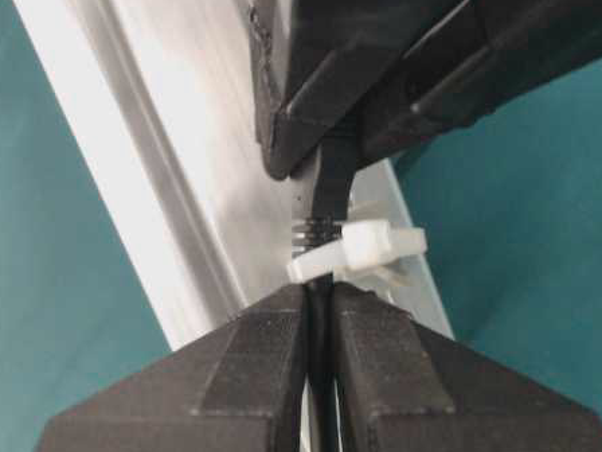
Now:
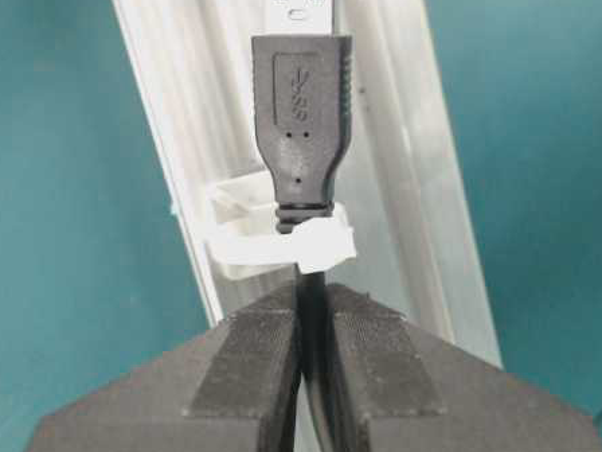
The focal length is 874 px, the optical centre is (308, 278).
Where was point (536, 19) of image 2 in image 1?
out of view
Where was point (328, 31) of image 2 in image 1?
out of view
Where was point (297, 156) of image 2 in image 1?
moved
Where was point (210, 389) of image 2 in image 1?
on the gripper
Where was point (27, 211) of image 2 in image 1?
out of view
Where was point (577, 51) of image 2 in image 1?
out of view
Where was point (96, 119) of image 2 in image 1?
out of view
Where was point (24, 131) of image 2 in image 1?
out of view
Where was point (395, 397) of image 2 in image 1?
on the gripper
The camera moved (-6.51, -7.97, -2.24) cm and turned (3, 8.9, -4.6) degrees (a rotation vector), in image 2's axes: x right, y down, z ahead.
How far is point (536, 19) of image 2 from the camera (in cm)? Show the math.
Match in image 1: out of view, so can't triangulate
Depth ≈ 22.0 cm
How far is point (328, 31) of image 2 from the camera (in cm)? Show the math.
Match in image 1: out of view, so can't triangulate
Depth ≈ 11.8 cm
